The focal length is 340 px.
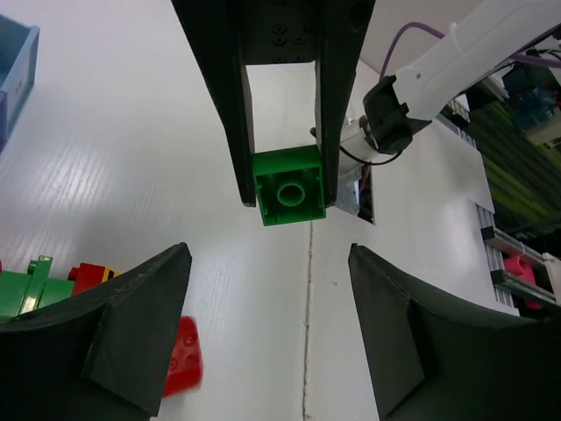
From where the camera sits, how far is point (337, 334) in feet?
1.454

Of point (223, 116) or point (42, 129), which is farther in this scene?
point (42, 129)

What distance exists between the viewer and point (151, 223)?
14.07 inches

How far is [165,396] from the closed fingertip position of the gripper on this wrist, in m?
0.208

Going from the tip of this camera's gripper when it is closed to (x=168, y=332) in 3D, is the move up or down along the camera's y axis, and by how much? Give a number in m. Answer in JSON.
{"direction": "down", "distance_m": 0.026}

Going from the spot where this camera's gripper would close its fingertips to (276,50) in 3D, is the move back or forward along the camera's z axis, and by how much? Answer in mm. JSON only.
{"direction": "forward", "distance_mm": 26}

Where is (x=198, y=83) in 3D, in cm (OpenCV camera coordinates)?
(-11.6, -17.2, 46.4)

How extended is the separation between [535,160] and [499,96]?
12.349ft

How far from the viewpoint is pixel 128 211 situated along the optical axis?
34.8 centimetres

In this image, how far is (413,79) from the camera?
0.420 m

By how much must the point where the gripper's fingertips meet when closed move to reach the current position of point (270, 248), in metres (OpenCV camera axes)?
(-0.010, 0.029, 0.287)

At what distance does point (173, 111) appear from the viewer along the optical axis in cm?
42.5

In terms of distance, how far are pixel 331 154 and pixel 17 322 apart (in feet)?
0.396

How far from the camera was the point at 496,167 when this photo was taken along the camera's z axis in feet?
11.317

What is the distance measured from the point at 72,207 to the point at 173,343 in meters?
0.250

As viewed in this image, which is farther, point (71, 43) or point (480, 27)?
point (71, 43)

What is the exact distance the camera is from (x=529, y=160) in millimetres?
4210

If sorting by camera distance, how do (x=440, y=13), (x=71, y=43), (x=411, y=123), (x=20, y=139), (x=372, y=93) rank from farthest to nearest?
(x=440, y=13)
(x=372, y=93)
(x=411, y=123)
(x=71, y=43)
(x=20, y=139)

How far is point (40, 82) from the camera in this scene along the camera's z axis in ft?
1.121

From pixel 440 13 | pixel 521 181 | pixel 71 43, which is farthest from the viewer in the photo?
pixel 521 181

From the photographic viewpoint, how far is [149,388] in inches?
4.20

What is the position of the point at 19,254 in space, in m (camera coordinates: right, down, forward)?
(-0.219, 0.036, 0.282)

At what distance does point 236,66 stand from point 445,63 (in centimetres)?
34.3

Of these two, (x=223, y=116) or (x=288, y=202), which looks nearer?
(x=223, y=116)

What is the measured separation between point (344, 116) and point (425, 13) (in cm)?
68.8

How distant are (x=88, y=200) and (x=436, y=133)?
0.808 meters

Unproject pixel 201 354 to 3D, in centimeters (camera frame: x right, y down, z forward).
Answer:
(-7.5, 13.1, 31.0)
